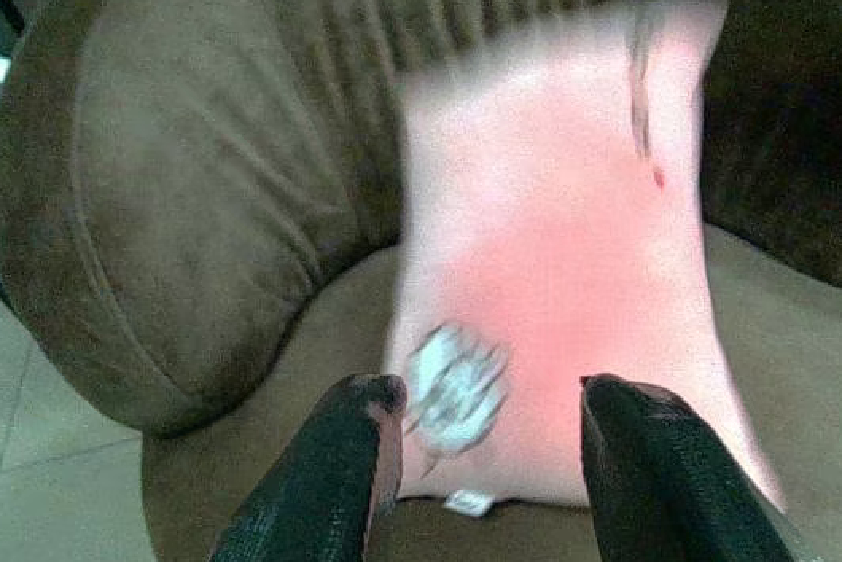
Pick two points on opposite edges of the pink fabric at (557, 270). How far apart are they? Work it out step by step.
True size ≈ 22.8 cm
Endpoints: (399, 289), (702, 254)
Apparent size = √((702 - 399)² + (289 - 254)²) = 305 px
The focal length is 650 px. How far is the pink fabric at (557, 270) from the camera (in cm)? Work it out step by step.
Depth = focal length · true size / apparent size = 650 · 22.8 / 305 = 48.6 cm
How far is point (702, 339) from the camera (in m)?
0.449
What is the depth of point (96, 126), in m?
0.455
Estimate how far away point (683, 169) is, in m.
0.494
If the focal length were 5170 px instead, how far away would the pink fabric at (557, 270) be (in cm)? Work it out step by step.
Depth = focal length · true size / apparent size = 5170 · 22.8 / 305 = 386.5 cm
